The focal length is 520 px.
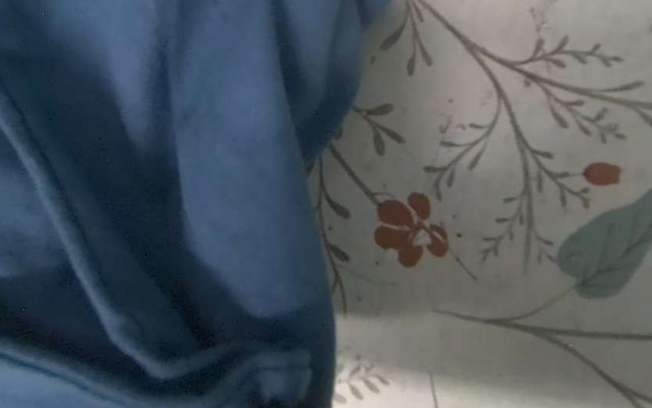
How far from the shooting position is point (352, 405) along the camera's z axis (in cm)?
14.9

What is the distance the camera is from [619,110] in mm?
134

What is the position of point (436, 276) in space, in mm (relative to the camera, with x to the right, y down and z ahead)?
(28, 17, 143)

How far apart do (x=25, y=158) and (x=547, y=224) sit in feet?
0.412

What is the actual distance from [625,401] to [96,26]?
0.501ft

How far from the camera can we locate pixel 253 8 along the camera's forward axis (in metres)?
0.106

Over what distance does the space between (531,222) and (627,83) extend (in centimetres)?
4.0

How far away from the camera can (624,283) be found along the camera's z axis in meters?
0.139

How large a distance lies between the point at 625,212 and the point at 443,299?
50mm

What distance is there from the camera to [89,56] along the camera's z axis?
11.2cm

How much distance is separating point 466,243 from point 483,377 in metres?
0.033

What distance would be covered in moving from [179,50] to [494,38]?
0.080 m

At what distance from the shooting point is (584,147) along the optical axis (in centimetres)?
13.6

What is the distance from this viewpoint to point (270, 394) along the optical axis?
0.109 meters

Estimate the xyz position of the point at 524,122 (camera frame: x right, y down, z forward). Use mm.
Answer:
(50, -20, 137)

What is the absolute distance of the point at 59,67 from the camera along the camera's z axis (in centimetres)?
11.3

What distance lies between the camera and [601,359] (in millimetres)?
141

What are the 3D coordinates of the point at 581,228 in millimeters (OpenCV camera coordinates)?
(64, 5, 138)
